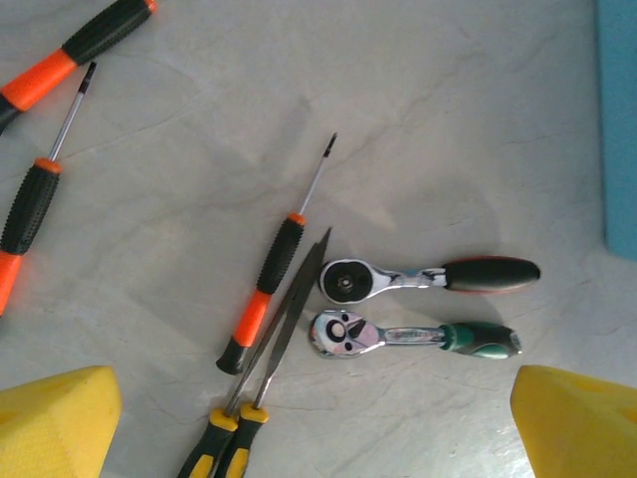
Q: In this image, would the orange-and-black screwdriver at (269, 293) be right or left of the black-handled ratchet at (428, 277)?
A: Left
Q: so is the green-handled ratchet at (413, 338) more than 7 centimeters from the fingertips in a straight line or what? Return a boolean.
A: True
